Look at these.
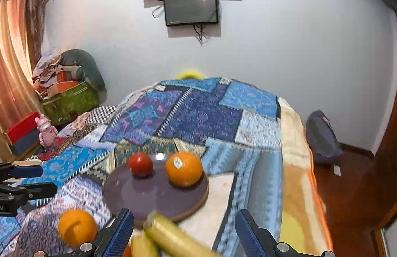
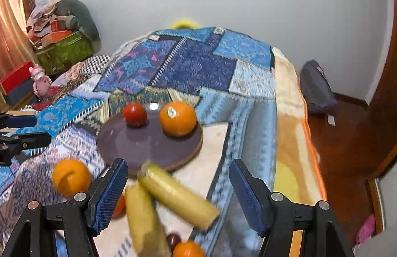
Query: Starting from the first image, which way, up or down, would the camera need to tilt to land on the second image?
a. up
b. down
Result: b
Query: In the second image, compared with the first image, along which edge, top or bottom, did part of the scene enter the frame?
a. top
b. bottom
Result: b
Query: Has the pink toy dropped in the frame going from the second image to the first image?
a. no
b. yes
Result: b
